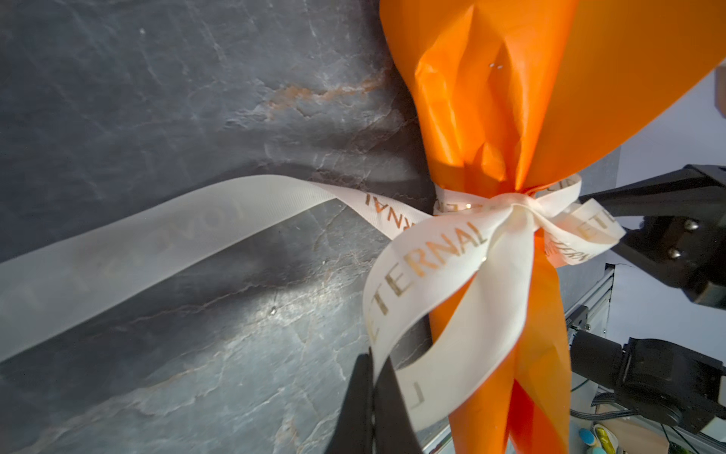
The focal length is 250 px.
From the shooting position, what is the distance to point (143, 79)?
3.57 inches

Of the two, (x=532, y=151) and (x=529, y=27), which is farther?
(x=532, y=151)

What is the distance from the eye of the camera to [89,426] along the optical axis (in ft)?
0.306

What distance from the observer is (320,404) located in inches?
5.96

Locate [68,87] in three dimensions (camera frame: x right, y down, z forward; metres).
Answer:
(-0.095, -0.040, 0.081)

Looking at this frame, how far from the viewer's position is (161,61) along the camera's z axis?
93 mm

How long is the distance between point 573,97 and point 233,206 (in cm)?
15.5

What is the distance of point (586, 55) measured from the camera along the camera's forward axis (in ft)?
0.337

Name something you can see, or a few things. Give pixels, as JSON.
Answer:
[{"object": "knot", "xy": [518, 208]}]

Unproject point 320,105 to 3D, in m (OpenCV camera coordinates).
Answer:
(-0.024, -0.056, 0.130)

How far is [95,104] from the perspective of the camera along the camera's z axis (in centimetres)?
8.4

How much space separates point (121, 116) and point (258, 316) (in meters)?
0.091

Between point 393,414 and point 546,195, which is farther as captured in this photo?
point 546,195

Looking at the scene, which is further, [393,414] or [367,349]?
[367,349]

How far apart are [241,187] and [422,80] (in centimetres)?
9.2

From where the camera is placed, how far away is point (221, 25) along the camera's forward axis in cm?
10.2

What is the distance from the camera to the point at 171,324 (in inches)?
4.09

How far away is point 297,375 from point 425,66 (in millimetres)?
159
